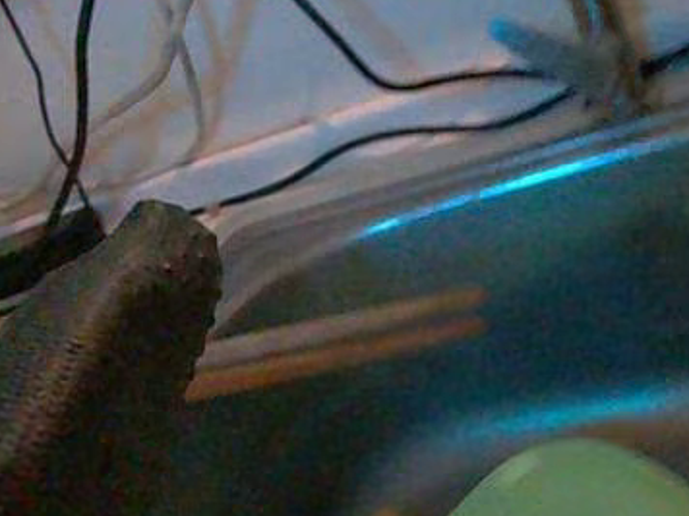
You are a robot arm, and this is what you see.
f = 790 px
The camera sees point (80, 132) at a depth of 20 inches.
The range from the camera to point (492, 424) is 19 inches.
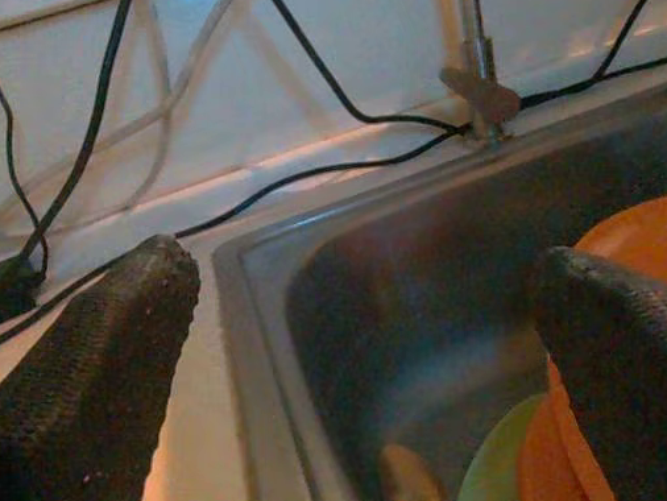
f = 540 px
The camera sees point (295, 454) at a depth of 9 inches.
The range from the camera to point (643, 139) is 18 inches.
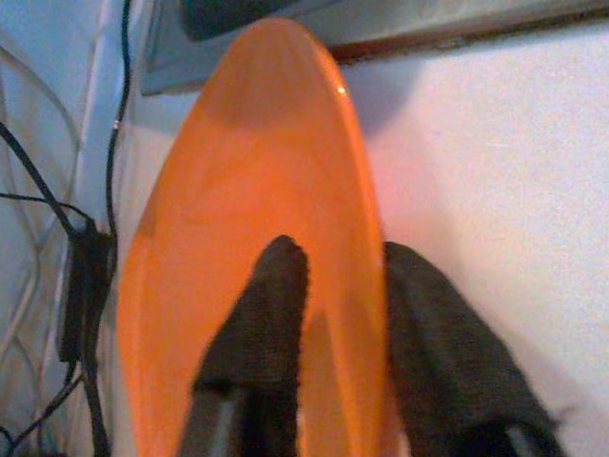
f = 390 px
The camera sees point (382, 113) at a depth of 4 inches.
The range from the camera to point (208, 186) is 8 inches.
